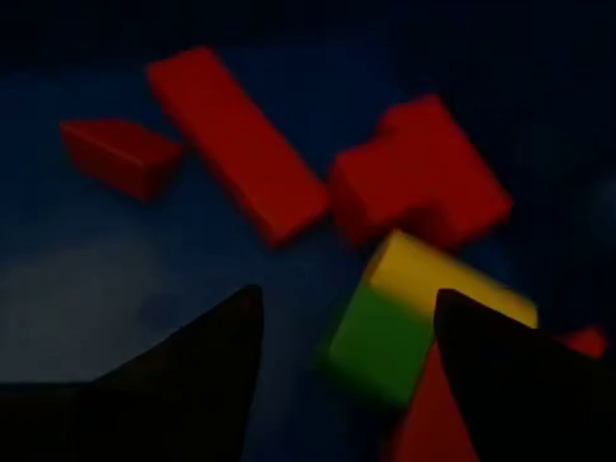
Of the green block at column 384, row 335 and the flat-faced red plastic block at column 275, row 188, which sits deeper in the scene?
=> the flat-faced red plastic block
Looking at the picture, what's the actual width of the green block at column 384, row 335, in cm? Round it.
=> 3 cm
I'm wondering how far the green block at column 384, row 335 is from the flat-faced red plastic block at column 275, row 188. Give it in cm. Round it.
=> 7 cm
